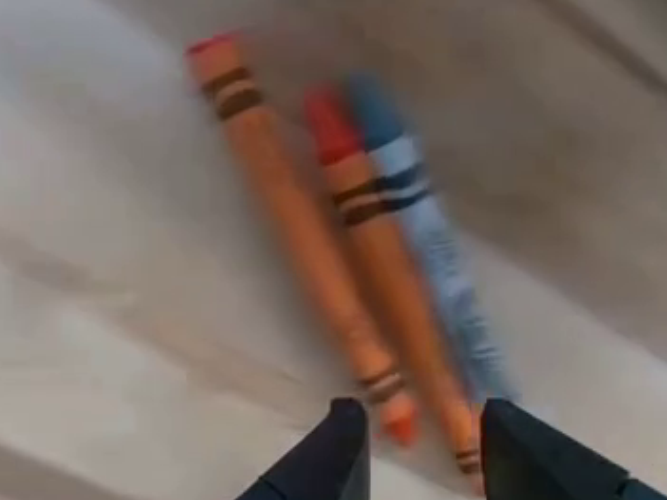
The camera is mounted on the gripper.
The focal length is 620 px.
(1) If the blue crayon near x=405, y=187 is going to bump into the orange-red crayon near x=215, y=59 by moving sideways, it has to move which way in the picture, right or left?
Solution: left
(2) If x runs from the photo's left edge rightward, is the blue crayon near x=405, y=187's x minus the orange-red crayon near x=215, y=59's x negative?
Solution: no
